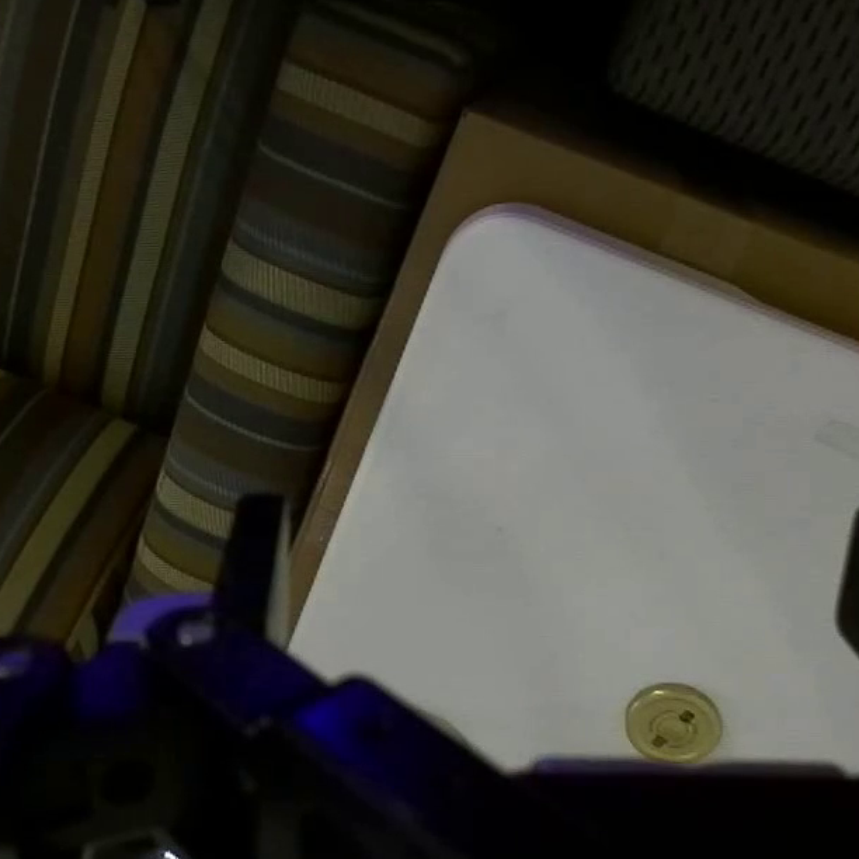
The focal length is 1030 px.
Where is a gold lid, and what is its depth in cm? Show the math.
Position in the image: (673, 715)
Endpoints: (626, 723), (720, 723)
Span in the image = 720 - 626 = 94 px
True span: about 6.6 cm
Depth = focal length * true span / span in the image = 1030 * 6.6 / 94 = 72.3 cm
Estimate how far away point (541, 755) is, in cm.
79.6
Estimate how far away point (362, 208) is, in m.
0.712
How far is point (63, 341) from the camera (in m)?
1.012
